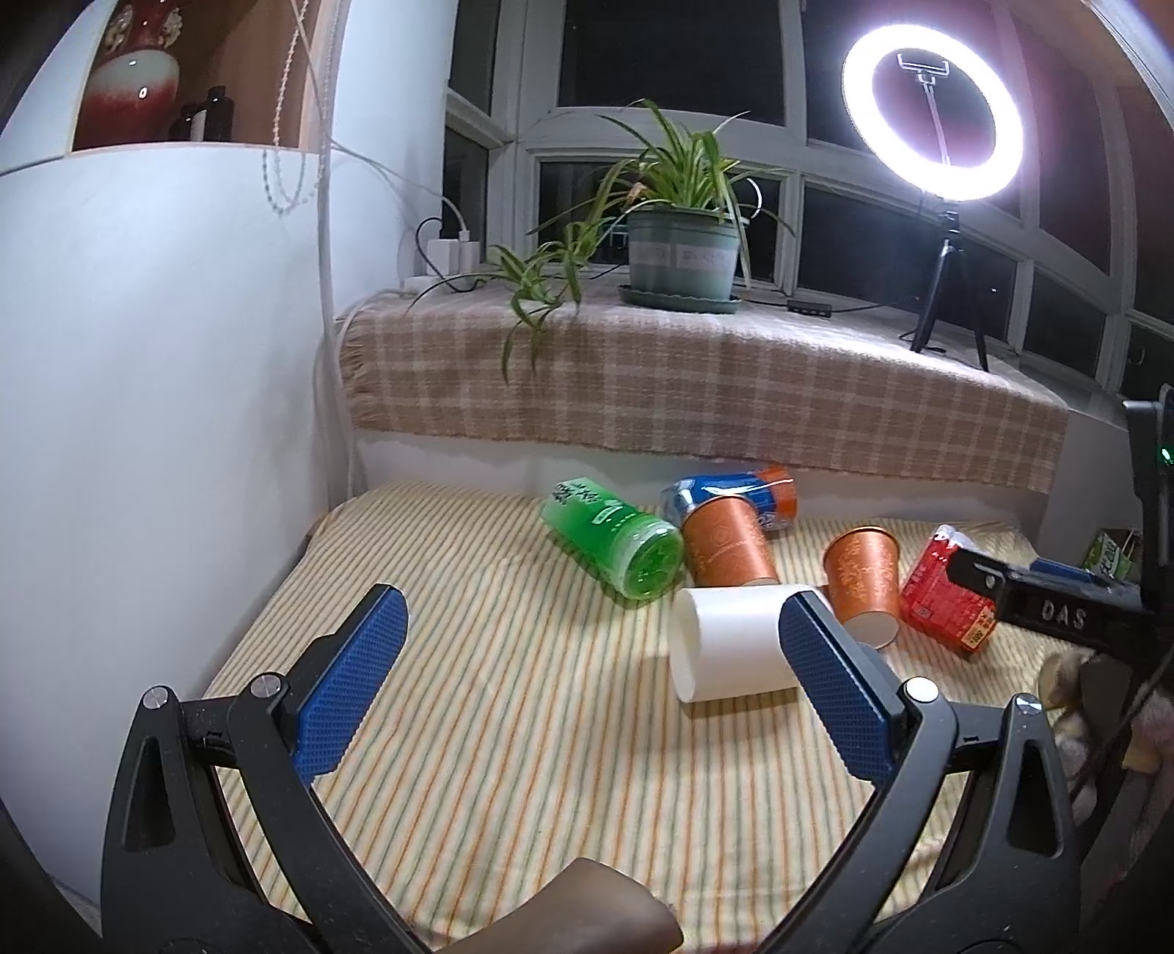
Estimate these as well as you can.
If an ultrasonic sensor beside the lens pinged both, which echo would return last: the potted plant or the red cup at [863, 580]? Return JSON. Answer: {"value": "the potted plant"}
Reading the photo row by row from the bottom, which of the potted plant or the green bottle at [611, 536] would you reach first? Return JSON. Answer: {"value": "the green bottle"}
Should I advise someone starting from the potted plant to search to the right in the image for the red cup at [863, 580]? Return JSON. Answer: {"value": "yes"}
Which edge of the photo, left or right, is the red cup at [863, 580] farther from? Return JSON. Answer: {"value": "left"}
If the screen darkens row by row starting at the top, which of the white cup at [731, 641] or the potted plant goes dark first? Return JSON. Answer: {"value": "the potted plant"}
